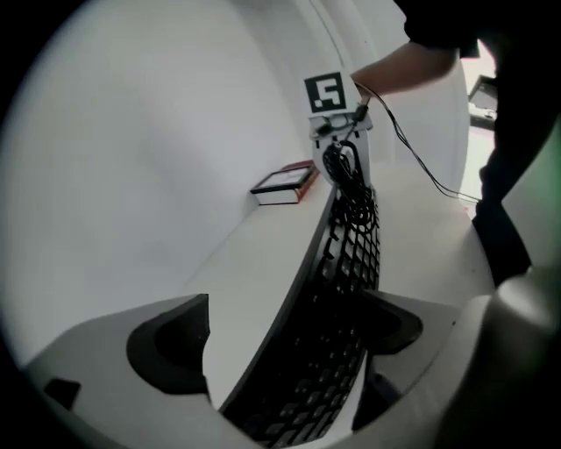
Q: Distance of the spot at (280, 280) from the lens?
A: ~22.2 centimeters.
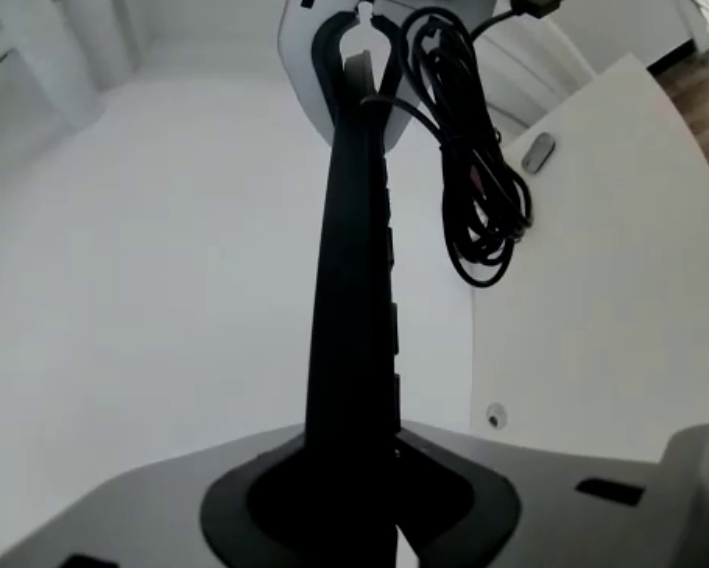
Q: Distance of the spot at (416, 306) from the lens?
A: ~61.1 centimeters.
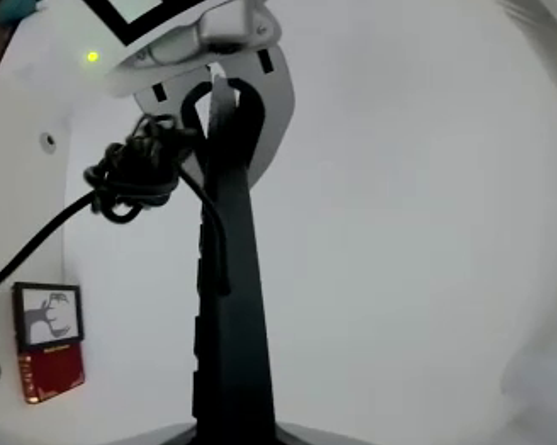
Q: Distance of the spot at (39, 337) from the lens?
A: ~40.7 centimeters.
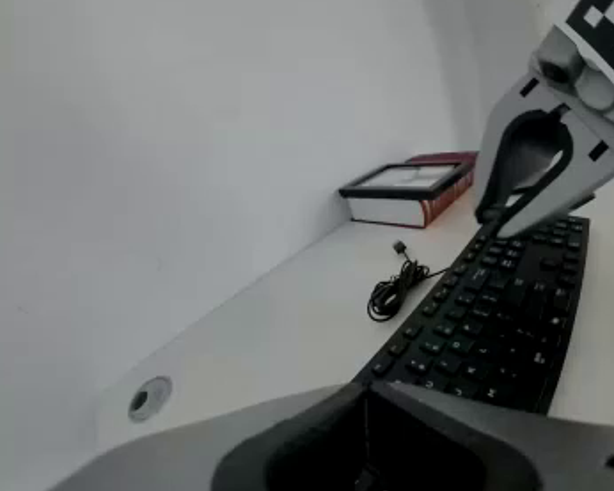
Q: Distance of the spot at (471, 364) from the lens?
A: ~15.1 centimeters.
